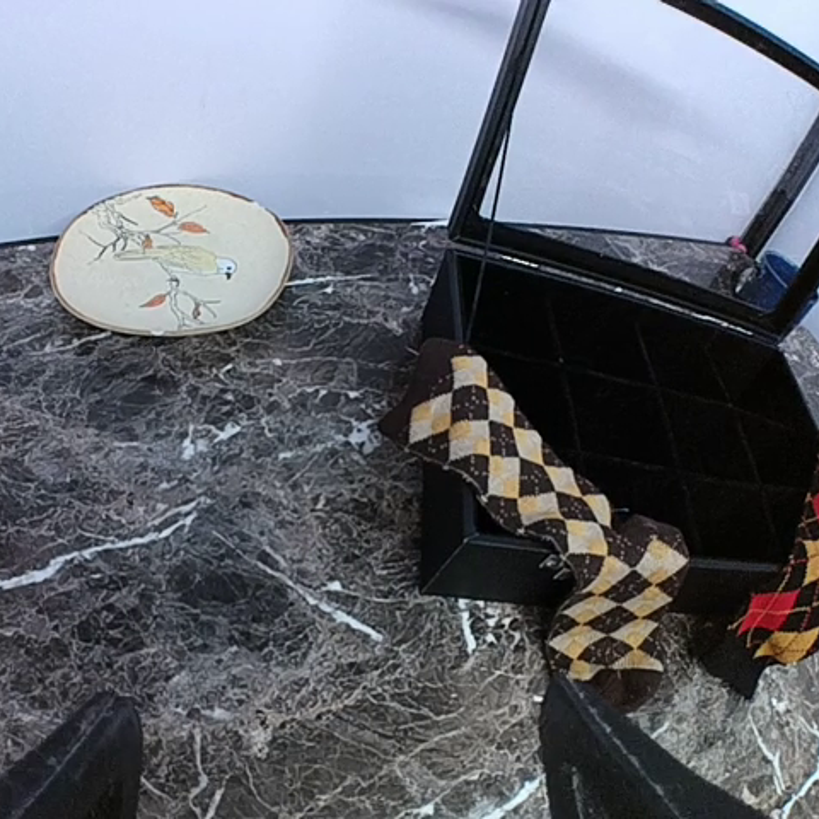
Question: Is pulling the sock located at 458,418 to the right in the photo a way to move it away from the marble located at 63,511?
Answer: Yes.

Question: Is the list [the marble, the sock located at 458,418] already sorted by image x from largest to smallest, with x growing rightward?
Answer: No.

